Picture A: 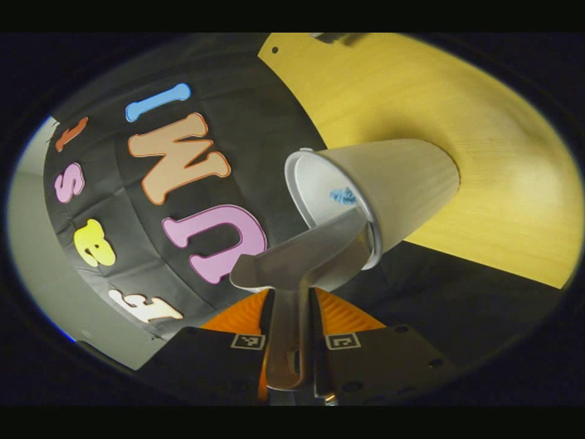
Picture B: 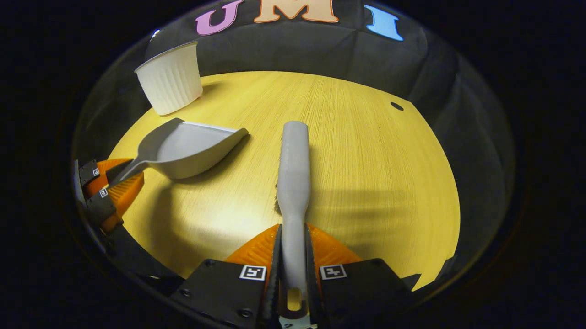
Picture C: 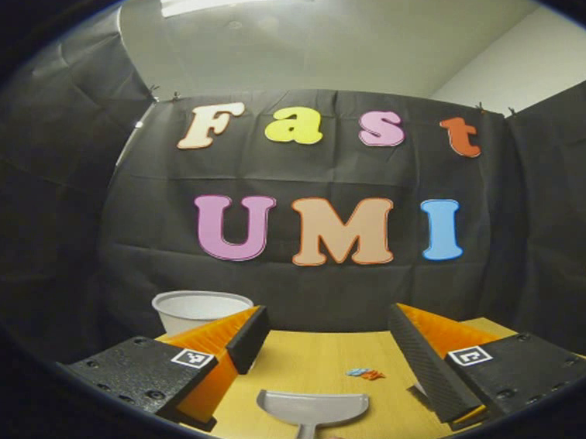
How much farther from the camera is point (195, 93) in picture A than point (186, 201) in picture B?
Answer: 9.0 inches
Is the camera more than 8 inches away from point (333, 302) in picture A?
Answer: No
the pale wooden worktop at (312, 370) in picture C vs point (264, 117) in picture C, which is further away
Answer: Point (264, 117) in picture C
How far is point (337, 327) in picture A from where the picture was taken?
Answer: 3.2 inches
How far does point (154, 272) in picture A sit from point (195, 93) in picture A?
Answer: 24.8 inches
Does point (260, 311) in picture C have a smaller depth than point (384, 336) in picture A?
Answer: No
